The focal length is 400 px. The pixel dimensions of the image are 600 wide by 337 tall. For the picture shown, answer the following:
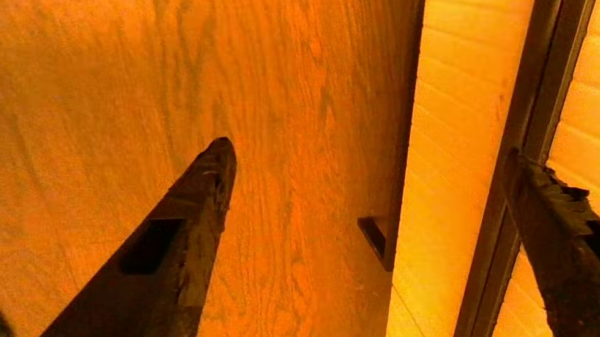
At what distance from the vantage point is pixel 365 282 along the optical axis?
0.595 metres

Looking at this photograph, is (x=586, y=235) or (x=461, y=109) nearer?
(x=586, y=235)

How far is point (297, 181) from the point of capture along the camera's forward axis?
48.7 cm

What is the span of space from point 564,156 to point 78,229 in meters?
0.464

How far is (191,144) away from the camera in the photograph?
0.437 m

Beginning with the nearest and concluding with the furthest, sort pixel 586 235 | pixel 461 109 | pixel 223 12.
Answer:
pixel 586 235, pixel 461 109, pixel 223 12

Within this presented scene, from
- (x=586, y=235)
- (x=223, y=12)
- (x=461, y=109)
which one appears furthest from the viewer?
(x=223, y=12)

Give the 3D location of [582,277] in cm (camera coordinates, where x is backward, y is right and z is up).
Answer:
(-7.9, 6.1, -2.4)

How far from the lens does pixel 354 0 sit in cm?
40.8

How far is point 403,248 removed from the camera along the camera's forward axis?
0.397 m

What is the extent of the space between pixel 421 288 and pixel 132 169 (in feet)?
1.056

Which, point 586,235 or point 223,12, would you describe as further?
point 223,12

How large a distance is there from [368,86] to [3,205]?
1.315ft

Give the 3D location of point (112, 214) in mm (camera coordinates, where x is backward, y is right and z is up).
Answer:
(-453, -206, -51)

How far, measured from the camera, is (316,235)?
531 mm

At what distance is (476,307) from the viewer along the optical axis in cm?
25.2

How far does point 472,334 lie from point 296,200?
278mm

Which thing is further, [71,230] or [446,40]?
[71,230]

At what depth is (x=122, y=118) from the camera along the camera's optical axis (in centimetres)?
41.2

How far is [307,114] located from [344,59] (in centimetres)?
7.3

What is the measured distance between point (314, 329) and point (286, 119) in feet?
1.149

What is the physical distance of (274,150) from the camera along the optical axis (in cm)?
46.2

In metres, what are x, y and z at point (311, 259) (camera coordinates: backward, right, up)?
(-0.547, 0.016, -0.126)
